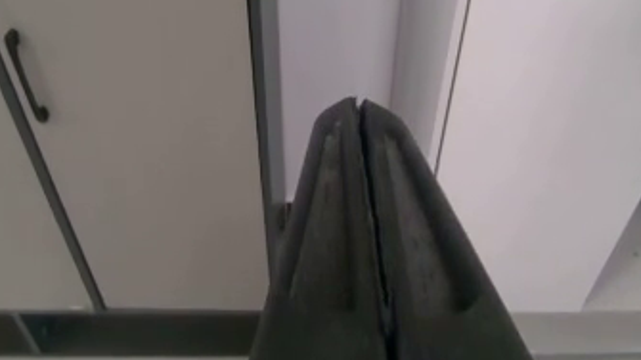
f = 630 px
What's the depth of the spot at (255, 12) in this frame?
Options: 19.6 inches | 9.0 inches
19.6 inches
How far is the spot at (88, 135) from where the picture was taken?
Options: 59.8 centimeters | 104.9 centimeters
59.8 centimeters
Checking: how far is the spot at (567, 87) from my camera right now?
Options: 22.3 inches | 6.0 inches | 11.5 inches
22.3 inches
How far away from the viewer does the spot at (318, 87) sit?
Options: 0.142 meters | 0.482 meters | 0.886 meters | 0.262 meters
0.886 meters
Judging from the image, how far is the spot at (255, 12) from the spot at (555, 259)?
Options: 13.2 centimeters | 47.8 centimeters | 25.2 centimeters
47.8 centimeters
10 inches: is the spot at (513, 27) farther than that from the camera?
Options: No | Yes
Yes
